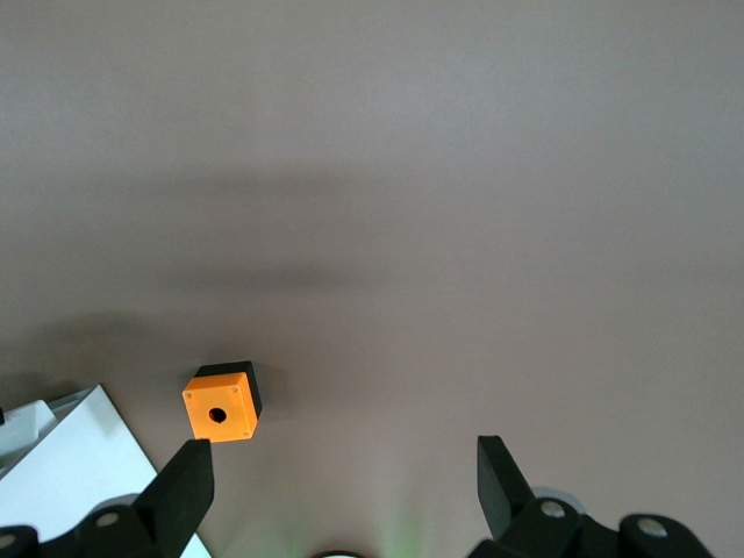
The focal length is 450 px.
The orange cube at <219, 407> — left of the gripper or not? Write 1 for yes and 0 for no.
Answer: 1
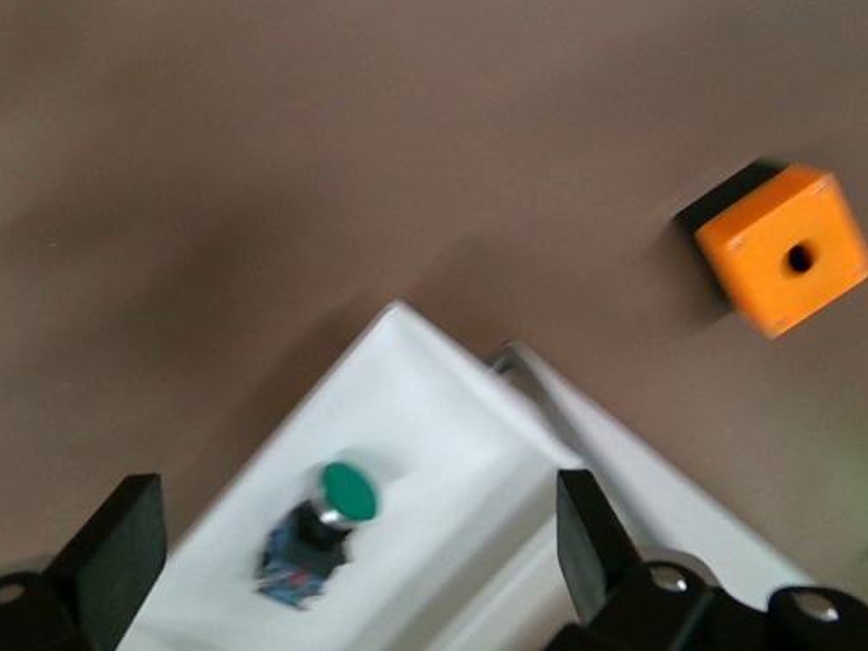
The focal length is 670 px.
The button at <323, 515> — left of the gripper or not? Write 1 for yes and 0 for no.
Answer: 1
